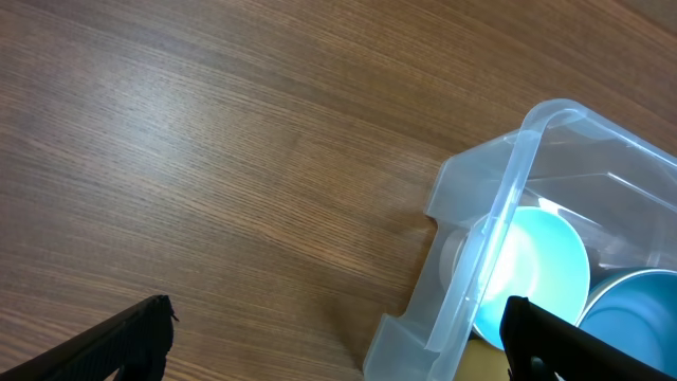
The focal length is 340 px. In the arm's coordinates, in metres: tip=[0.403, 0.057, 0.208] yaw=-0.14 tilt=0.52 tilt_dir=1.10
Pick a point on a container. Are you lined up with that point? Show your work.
Container: at (569, 165)
Going straight down, the gripper lands at: (293, 235)
Error right in the picture ~ 0.215 m
Error up in the picture ~ 0.063 m
Picture right, in the arm's axes = (cos(yaw), sin(yaw)) = (cos(-0.14), sin(-0.14)) = (0.990, -0.140)
Picture up, in the arm's axes = (-sin(yaw), cos(yaw)) = (0.140, 0.990)
Move = error right * picture right + error up * picture up = 0.215 * (0.990, -0.140) + 0.063 * (0.140, 0.990) = (0.222, 0.032) m
New position = tip + move = (0.403, 0.057) + (0.222, 0.032) = (0.625, 0.089) m
Distance to move = sqrt(0.222**2 + 0.032**2) = 0.224 m
Lined up (within 0.02 m)? 0.224 >= 0.02, so no
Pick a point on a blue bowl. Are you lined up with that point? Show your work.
Blue bowl: at (628, 318)
Going straight down, the gripper lands at: (293, 235)
Error right in the picture ~ 0.338 m
Error up in the picture ~ -0.084 m
Picture right, in the arm's axes = (cos(yaw), sin(yaw)) = (cos(-0.14), sin(-0.14)) = (0.990, -0.140)
Picture up, in the arm's axes = (-sin(yaw), cos(yaw)) = (0.140, 0.990)
Move = error right * picture right + error up * picture up = 0.338 * (0.990, -0.140) + (-0.084) * (0.140, 0.990) = (0.323, -0.130) m
New position = tip + move = (0.403, 0.057) + (0.323, -0.130) = (0.726, -0.073) m
Distance to move = sqrt(0.323**2 + (-0.130)**2) = 0.348 m
Lined up (within 0.02 m)? 0.348 >= 0.02, so no
